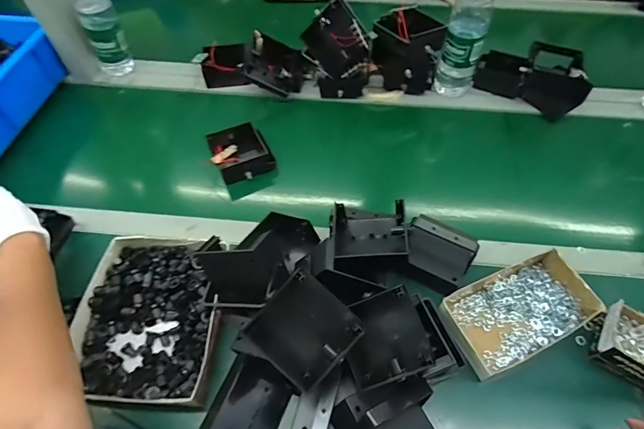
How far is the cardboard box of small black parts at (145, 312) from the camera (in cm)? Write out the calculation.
Edge pixels: (145, 236), (145, 405)
Real size ~ 20.6 cm
Size in pixels = 405 - 236 = 169 px
Focal length ~ 380 px
Depth = focal length * real size / size in pixels = 380 * 20.6 / 169 = 46.3 cm
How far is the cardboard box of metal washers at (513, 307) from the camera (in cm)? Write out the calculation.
Edge pixels: (457, 346), (579, 275)
Real size ~ 18.0 cm
Size in pixels = sqrt((579 - 457)**2 + (346 - 275)**2) = 141 px
Depth = focal length * real size / size in pixels = 380 * 18.0 / 141 = 48.5 cm
